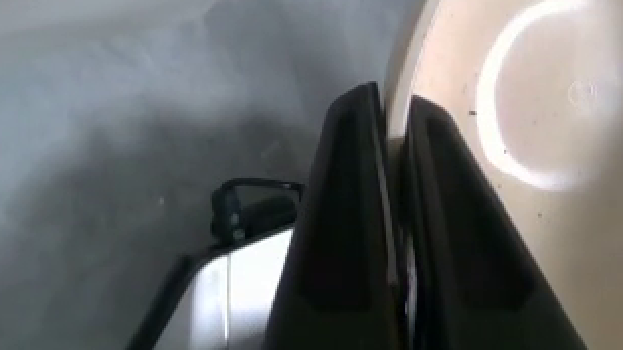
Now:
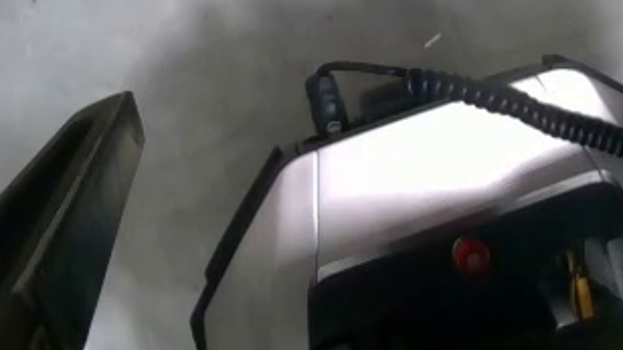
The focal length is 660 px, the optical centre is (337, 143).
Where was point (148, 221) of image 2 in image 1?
[20, 343]
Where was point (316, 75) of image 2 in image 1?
[221, 190]
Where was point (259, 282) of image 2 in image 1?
out of view
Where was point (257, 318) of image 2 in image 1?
out of view
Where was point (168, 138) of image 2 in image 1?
[49, 256]
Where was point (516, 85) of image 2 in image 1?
hidden
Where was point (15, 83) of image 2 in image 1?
out of view
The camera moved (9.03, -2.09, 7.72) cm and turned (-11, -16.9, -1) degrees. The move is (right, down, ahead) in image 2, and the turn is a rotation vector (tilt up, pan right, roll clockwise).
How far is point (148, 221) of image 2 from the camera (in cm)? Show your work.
Match in image 1: (20, 343)
Lens distortion: small
Without the rotation = (20, 343) rotated by (11, 16.9, 1) degrees = (241, 196)
Parallax in x = 241 - 148 = 93 px
Pixels from centre = 241 - 337 = -96 px
Depth = (focal length * move right - pixels from centre * move ahead) / parallax = (660 * 9.03 - (-96) * 7.72) / 93 = (5959.8 - (-741.12)) / 93 = 6700.92 / 93 = 72.1 cm
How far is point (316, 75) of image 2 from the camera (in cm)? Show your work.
Match in image 1: (221, 190)
Lens distortion: small
Without the rotation = (221, 190) rotated by (11, 16.9, 1) degrees = (418, 62)
Parallax in x = 418 - 316 = 102 px
Pixels from centre = 418 - 337 = 81 px
Depth = (focal length * move right - pixels from centre * move ahead) / parallax = (660 * 9.03 - 81 * 7.72) / 102 = (5959.8 - 625.32) / 102 = 5334.48 / 102 = 52.3 cm
